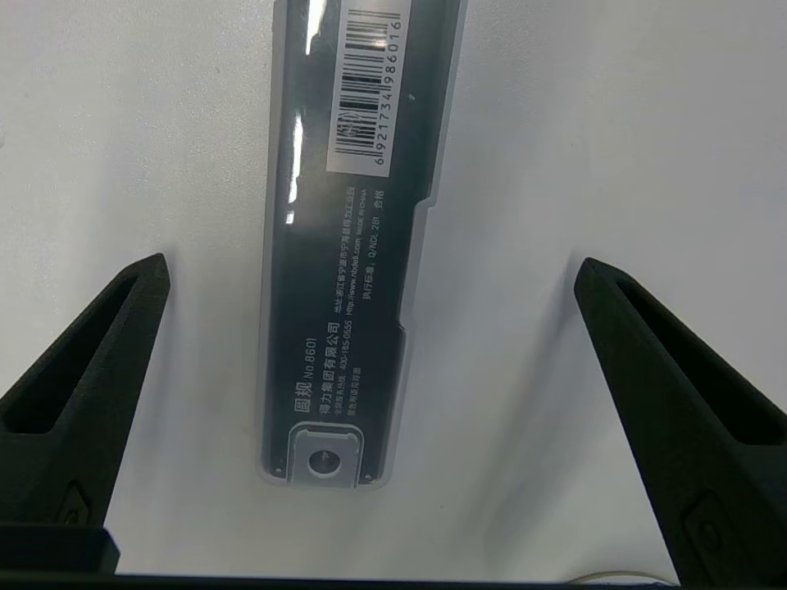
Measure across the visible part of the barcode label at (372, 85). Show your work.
True size ≈ 1.3 cm
Endpoints: (334, 82), (399, 88)
Apparent size = √((399 − 334)² + (88 − 82)²) = 65 px
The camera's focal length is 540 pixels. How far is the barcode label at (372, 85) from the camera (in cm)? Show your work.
Depth = focal length × true size / apparent size = 540 × 1.3 / 65 = 10.8 cm
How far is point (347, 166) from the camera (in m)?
0.113
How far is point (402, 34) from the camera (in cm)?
10.5
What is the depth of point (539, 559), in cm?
16.5
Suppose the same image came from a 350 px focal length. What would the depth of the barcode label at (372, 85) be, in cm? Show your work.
Depth = focal length × true size / apparent size = 350 × 1.3 / 65 = 7.0 cm
